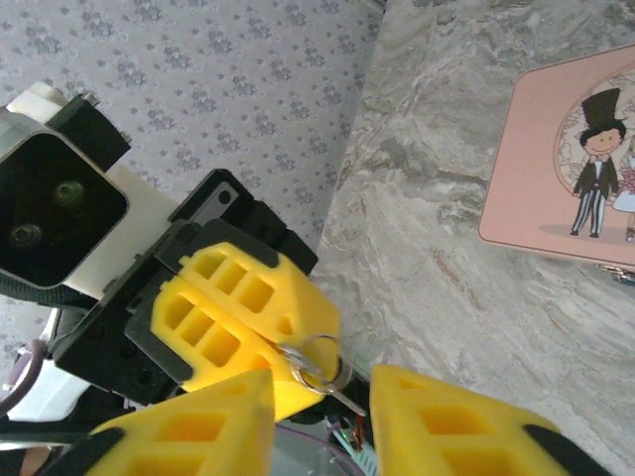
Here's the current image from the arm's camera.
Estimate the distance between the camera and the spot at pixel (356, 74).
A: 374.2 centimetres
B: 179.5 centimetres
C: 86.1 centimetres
C: 86.1 centimetres

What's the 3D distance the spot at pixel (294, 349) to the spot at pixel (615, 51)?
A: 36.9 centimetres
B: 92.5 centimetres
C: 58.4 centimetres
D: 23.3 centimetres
A: 36.9 centimetres

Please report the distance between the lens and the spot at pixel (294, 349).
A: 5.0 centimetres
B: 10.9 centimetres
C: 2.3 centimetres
B: 10.9 centimetres

